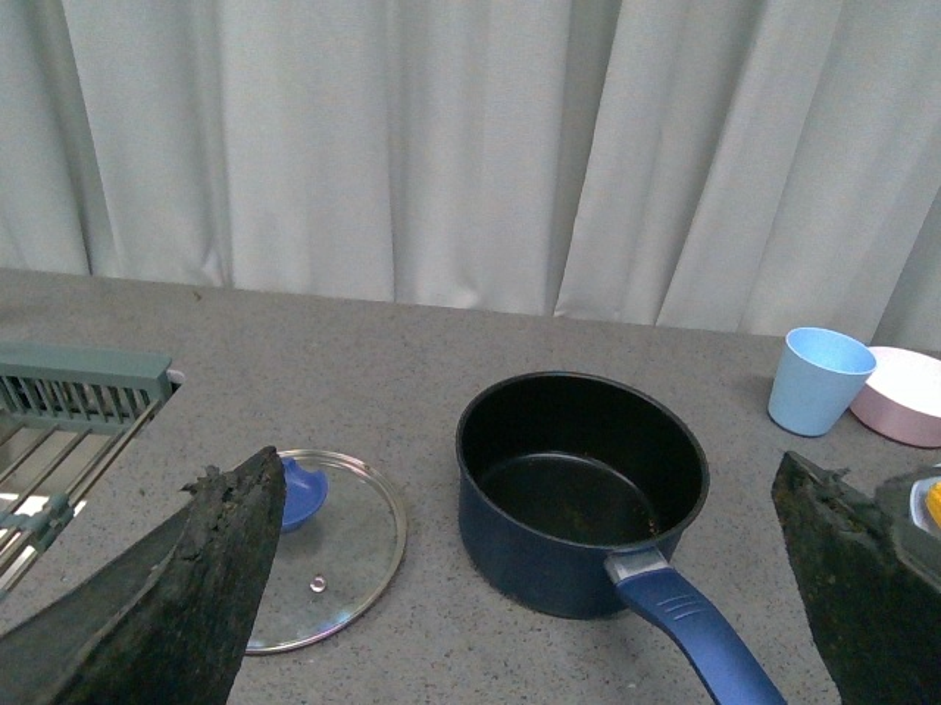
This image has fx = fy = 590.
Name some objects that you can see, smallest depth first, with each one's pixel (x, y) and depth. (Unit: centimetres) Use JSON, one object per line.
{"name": "glass pot lid", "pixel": [327, 572], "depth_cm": 40.0}
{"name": "yellow object", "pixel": [932, 498], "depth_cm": 45.7}
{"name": "dark blue saucepan", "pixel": [578, 491], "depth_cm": 47.0}
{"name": "light blue cup", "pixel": [819, 372], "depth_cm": 51.7}
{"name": "pink bowl", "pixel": [900, 401], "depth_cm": 53.8}
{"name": "dish drying rack", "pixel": [66, 413], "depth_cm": 62.5}

